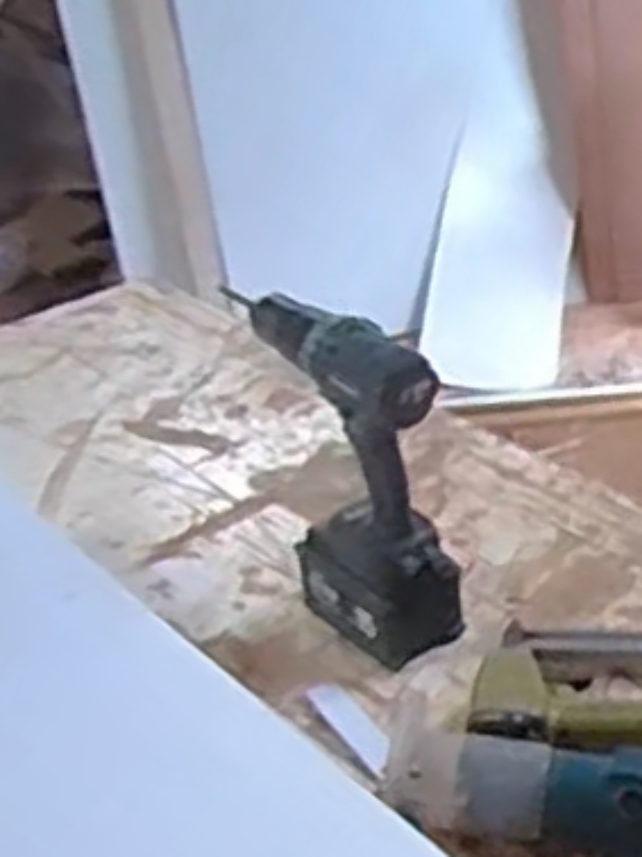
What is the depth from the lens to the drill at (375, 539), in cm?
116.1
